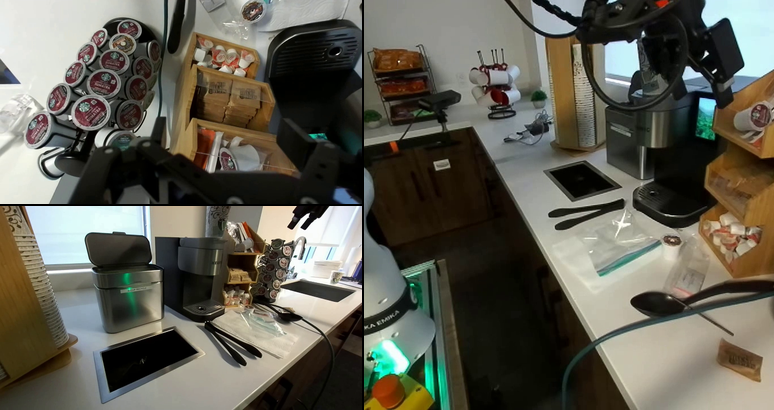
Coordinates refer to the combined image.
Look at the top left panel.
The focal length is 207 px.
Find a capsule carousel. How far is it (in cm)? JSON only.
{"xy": [104, 82], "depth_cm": 32.8}
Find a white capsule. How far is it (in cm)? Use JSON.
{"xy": [243, 157], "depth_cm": 30.9}
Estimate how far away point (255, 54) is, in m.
0.518
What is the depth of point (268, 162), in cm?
36.3
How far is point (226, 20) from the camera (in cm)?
47.8
